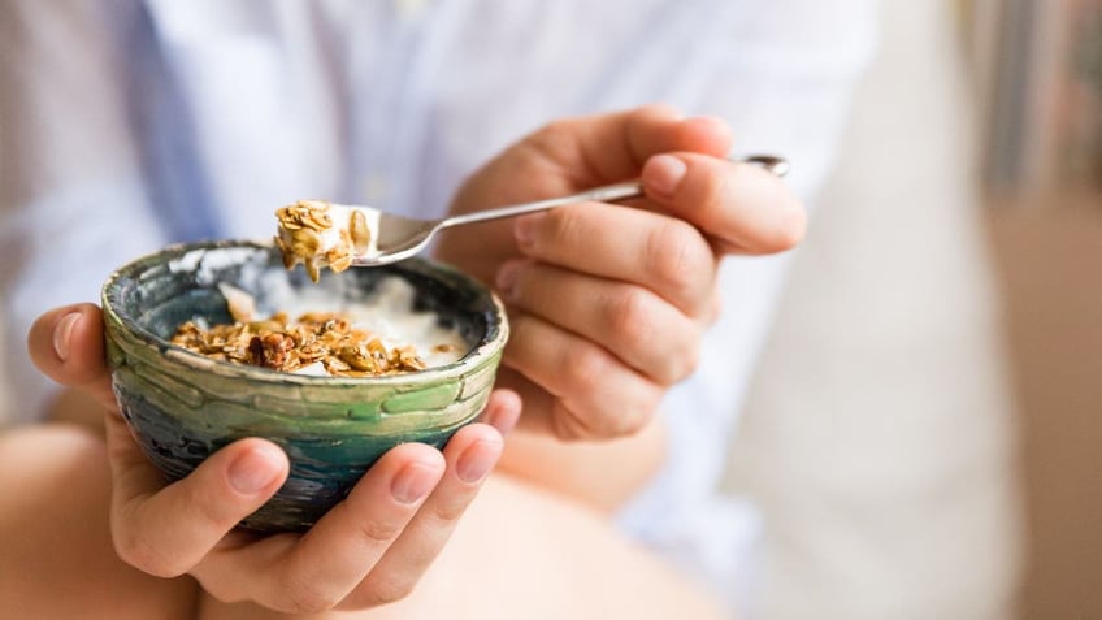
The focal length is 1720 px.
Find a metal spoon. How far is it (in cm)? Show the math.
Position in the image: (421, 233)
Edges: (320, 248), (784, 159)
Size in pixels = √((784 − 320)² + (248 − 159)²) = 472 px
Physical size ≈ 14.5 cm
Distance from the camera = focal length × physical size ÷ size in pixels = 1720 × 14.5 ÷ 472 = 52.8 cm
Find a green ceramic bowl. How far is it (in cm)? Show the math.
Position in the image: (286, 402)
Edges: (107, 355), (489, 390)
Size in pixels = √((489 − 107)² + (390 − 355)²) = 384 px
Physical size ≈ 10.0 cm
Distance from the camera = focal length × physical size ÷ size in pixels = 1720 × 10.0 ÷ 384 = 44.8 cm
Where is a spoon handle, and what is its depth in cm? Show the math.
Position in the image: (598, 194)
Edges: (439, 222), (785, 163)
Size in pixels = √((785 − 439)² + (222 − 163)²) = 351 px
Physical size ≈ 11.3 cm
Distance from the camera = focal length × physical size ÷ size in pixels = 1720 × 11.3 ÷ 351 = 55.4 cm
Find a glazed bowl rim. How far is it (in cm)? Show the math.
Position in the image: (276, 376)
Edges: (104, 306), (502, 345)
Size in pixels = √((502 − 104)² + (345 − 306)²) = 400 px
Physical size ≈ 10.6 cm
Distance from the camera = focal length × physical size ÷ size in pixels = 1720 × 10.6 ÷ 400 = 45.6 cm
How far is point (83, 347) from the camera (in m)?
0.473
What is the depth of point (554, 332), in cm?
55.2
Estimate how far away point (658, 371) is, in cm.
55.9
